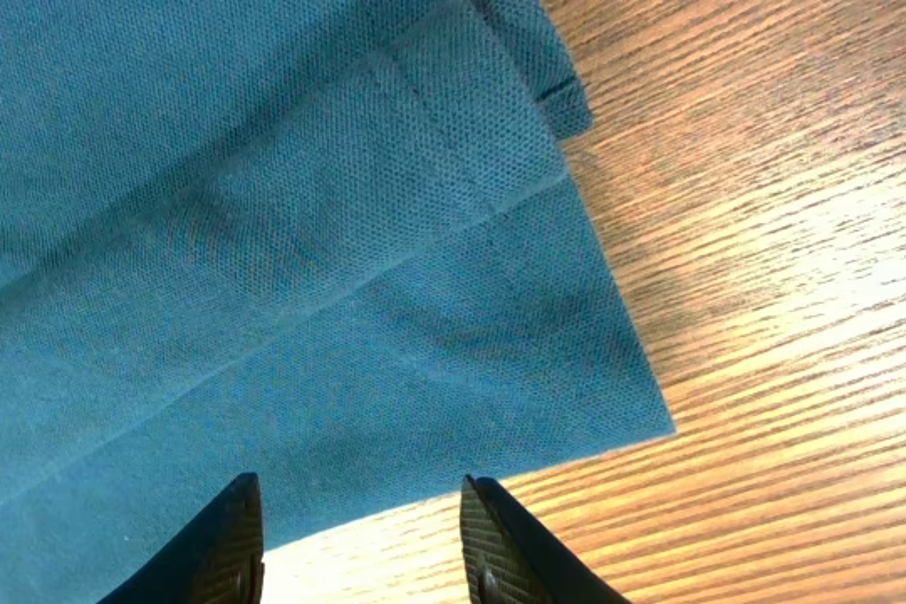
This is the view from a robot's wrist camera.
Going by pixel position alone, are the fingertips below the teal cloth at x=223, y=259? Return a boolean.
true
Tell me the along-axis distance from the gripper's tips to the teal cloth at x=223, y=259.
approx. 6.1 cm
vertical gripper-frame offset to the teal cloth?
up 2.2 cm
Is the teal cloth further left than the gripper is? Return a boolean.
true
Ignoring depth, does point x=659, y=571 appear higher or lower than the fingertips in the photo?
lower
